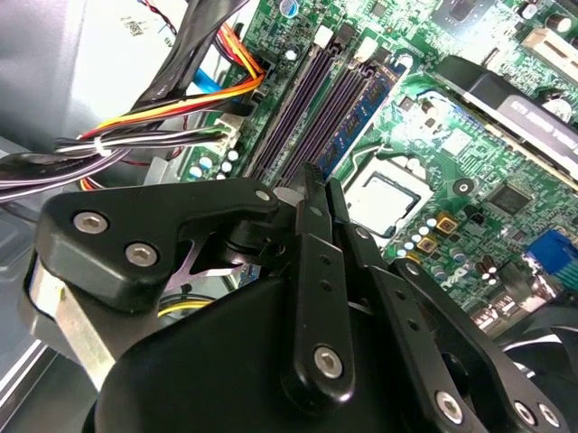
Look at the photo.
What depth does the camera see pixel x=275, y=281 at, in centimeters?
Looks like 8.9 centimeters.

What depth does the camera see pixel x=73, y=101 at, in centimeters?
Looks like 23.3 centimeters.

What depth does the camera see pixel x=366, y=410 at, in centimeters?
Looks like 6.7 centimeters.

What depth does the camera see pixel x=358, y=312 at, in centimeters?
Looks like 9.4 centimeters.

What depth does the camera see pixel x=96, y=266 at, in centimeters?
Looks like 6.8 centimeters.

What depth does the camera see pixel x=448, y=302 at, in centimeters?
Looks like 11.3 centimeters.

